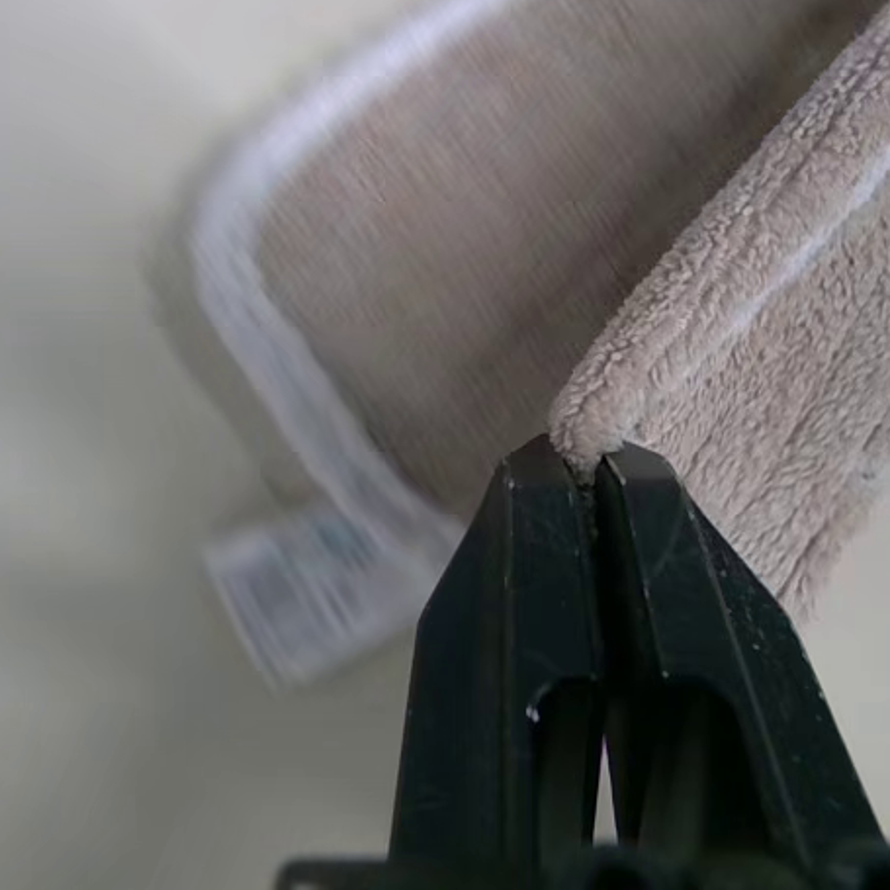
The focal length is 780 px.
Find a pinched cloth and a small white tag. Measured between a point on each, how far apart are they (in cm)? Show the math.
Pinched cloth: pixel (746, 401), depth ≈ 11.3 cm
Small white tag: pixel (286, 585), depth ≈ 12.6 cm
Offset across the image ≈ 7.7 cm
Depth offset = 12.6 − 11.3 = 1.3 cm
Total distance = √(offset across the image² + depth offset²) = √(7.7² + 1.3²) = 7.8 cm
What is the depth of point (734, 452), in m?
0.112
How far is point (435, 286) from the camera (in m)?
0.138
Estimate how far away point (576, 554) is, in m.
0.070
